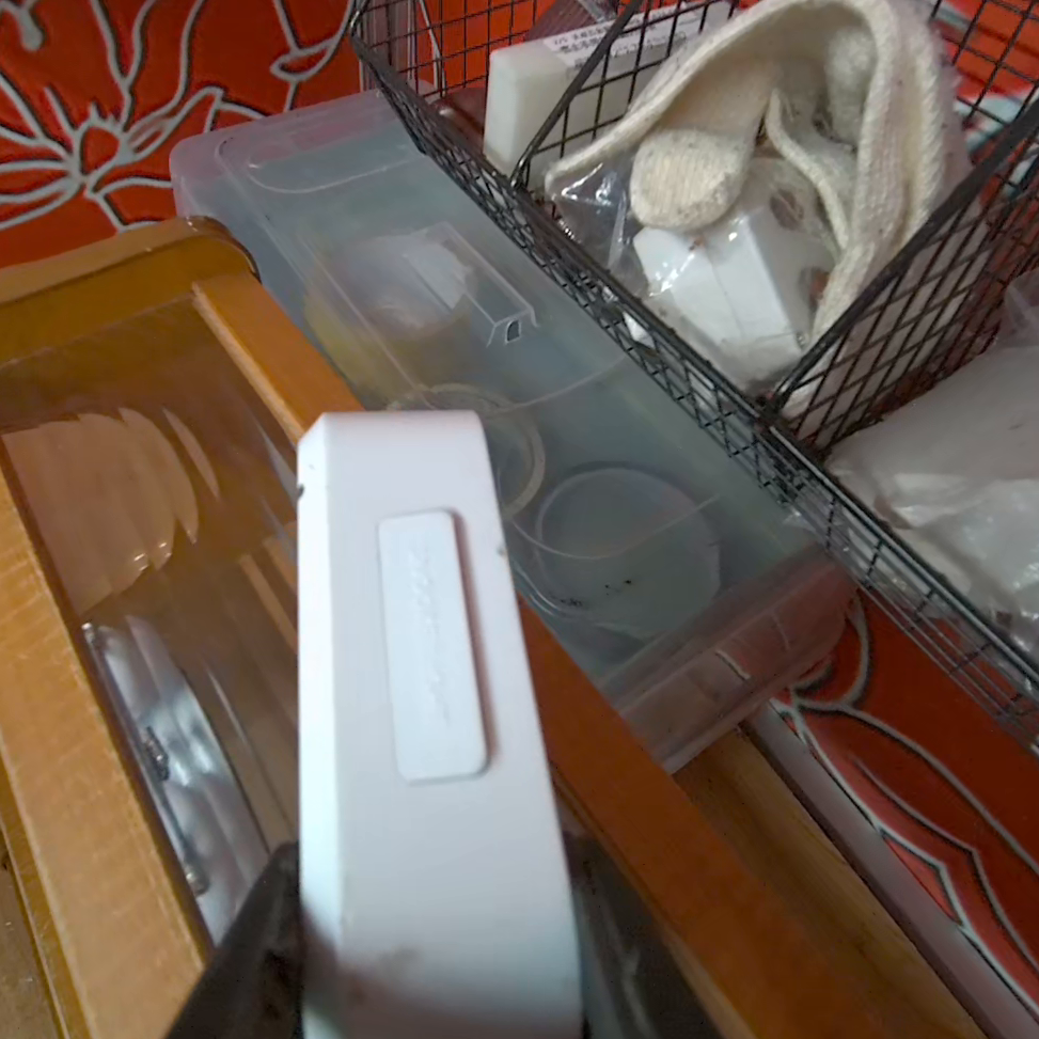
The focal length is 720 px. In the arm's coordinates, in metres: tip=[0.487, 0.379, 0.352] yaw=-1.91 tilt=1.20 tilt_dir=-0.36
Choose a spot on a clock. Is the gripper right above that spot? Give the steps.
Clock: pixel (424, 694)
Spot straight below the gripper: (441, 882)
Gap right in the image ~ -0.003 m
Gap up in the image ~ 0.016 m
Image right, in the arm's axes = (cos(yaw), sin(yaw)) = (cos(-1.91), sin(-1.91)) = (-0.333, -0.943)
Image up, in the arm's axes = (-sin(yaw), cos(yaw)) = (0.943, -0.333)
Move = gap right * image right + gap up * image up = -0.003 * (-0.333, -0.943) + 0.016 * (0.943, -0.333) = (0.016, -0.002) m
New position = tip + move = (0.487, 0.379) + (0.016, -0.002) = (0.503, 0.377) m
Length of the move = sqrt(0.016**2 + (-0.002)**2) = 0.016 m
Lined up (within 0.02 m)? 0.016 < 0.02, so yes
